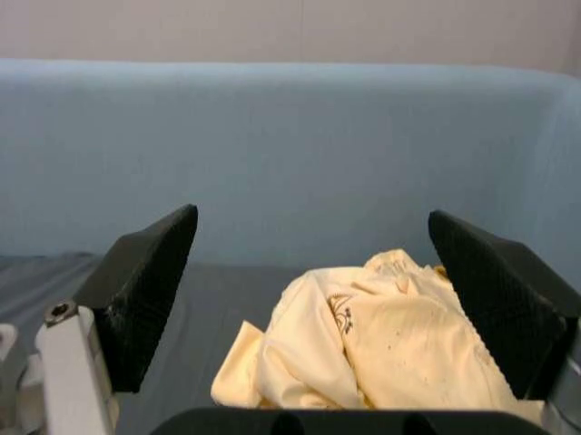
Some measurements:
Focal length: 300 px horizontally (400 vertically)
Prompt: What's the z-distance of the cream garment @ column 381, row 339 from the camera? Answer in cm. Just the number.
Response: 37.9

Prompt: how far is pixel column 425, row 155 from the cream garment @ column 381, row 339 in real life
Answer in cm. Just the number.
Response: 40.5

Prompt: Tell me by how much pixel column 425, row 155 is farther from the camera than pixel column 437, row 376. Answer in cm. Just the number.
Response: 32.0

